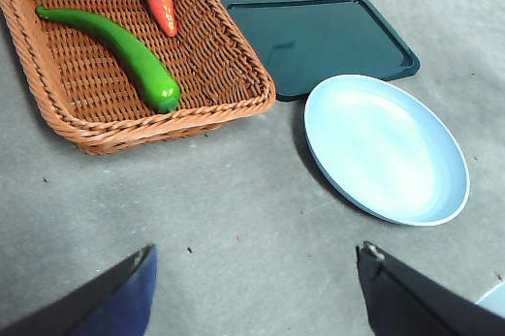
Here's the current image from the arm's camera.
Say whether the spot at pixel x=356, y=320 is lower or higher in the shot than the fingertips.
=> In the shot, the spot at pixel x=356, y=320 appears lower than the fingertips.
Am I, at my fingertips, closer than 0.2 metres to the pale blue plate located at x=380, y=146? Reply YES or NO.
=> NO.
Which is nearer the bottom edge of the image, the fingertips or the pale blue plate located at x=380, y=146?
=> The fingertips are nearer the bottom of the image than the pale blue plate located at x=380, y=146.
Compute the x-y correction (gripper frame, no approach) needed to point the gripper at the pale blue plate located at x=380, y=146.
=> You'd move 0.138 metres right and 0.080 metres down.
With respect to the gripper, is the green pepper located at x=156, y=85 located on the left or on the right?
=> Left, as far as I can tell.
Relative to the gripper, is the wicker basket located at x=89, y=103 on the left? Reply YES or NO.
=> YES.
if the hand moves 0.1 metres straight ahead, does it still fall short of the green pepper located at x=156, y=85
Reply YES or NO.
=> YES.
